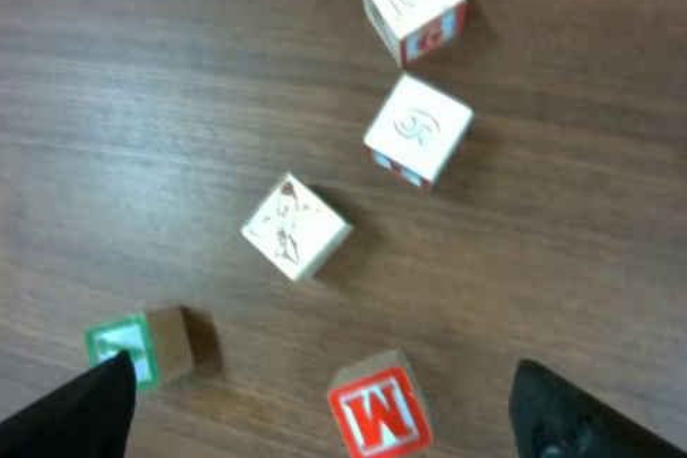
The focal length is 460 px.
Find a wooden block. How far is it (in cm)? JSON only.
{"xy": [378, 406], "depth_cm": 16.4}
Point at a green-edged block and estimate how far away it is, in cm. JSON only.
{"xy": [123, 335], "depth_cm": 18.1}
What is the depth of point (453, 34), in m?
0.198
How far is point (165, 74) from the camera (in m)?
0.223
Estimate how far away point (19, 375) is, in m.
0.225
